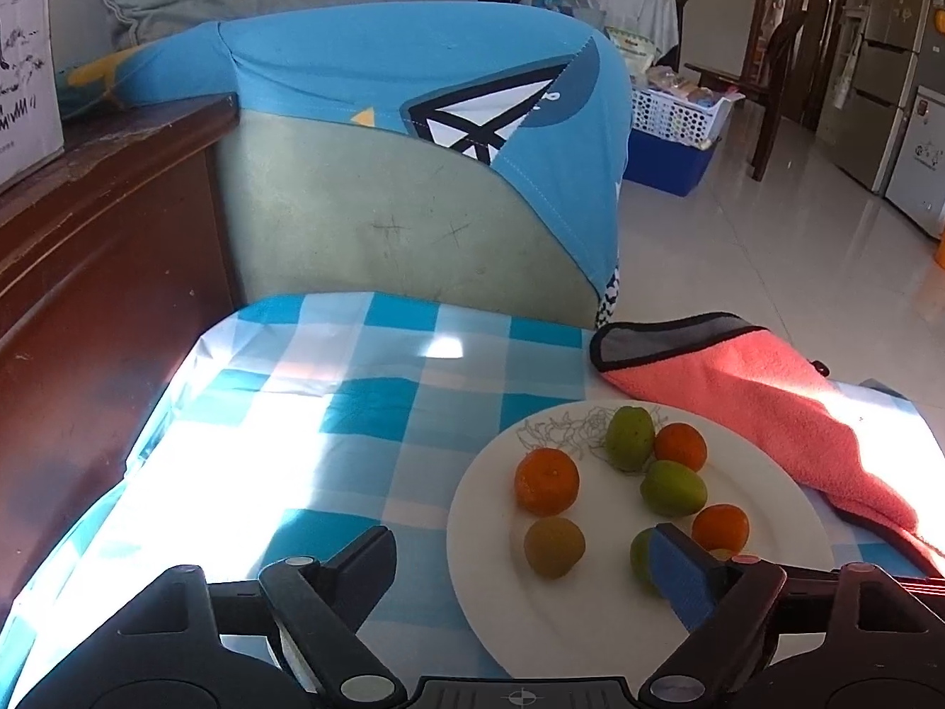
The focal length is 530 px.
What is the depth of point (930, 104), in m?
1.716
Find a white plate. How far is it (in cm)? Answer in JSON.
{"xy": [587, 622], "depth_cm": 22.3}
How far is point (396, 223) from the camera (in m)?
0.370
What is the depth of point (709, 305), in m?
1.115
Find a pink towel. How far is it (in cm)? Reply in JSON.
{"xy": [718, 367], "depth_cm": 35.3}
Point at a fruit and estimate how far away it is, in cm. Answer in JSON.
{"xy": [544, 475], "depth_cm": 25.6}
